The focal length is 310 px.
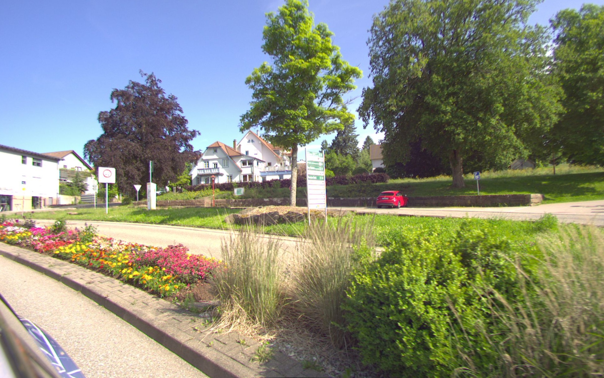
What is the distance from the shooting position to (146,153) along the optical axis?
132ft

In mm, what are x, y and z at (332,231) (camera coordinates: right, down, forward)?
(1062, 1287, 9623)

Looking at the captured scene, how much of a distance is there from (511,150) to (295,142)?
19.0 m

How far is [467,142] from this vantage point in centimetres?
2481

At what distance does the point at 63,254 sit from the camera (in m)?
6.78

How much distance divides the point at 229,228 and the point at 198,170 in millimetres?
44975

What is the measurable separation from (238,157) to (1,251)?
48.1 metres

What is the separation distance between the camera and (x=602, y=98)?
80.3ft

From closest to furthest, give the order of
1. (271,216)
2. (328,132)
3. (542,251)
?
(542,251), (271,216), (328,132)

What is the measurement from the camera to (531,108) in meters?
24.2

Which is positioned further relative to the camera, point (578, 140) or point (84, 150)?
point (84, 150)

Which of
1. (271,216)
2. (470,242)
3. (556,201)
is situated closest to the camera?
(470,242)

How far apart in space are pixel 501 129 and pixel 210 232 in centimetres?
2250

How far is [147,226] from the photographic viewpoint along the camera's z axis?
15.7 meters

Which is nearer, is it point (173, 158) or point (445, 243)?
point (445, 243)

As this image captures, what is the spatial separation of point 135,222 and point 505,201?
85.1ft

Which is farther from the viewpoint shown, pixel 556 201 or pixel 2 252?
pixel 556 201

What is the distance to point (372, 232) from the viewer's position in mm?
8939

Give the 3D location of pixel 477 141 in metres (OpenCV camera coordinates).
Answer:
(14.08, -3.50, 24.50)

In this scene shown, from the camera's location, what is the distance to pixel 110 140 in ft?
138

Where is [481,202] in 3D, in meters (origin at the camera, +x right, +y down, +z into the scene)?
(14.87, 1.12, 25.31)

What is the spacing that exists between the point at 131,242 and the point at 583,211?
23073mm

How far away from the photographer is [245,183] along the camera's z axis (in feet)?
165
